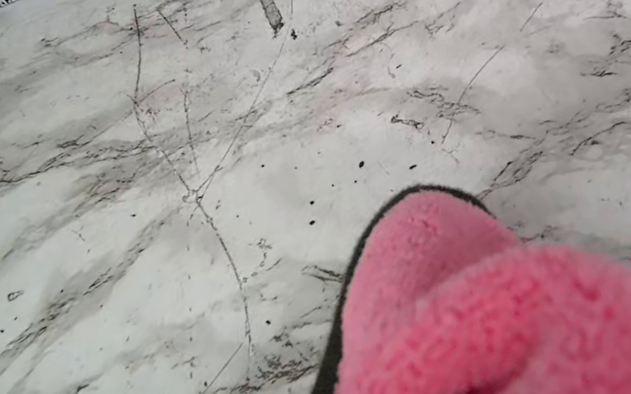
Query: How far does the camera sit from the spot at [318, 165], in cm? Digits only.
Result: 28.8
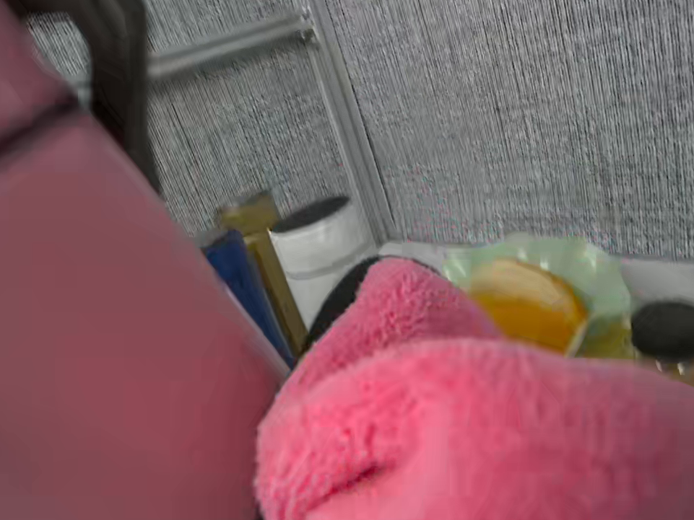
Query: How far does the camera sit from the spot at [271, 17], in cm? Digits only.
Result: 74.2
